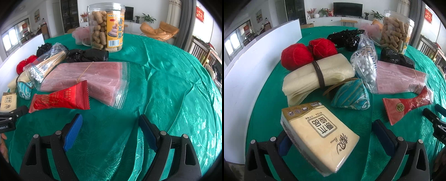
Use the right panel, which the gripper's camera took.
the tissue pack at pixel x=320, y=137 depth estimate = 7 cm
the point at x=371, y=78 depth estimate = 12 cm
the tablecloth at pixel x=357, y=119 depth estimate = 11 cm
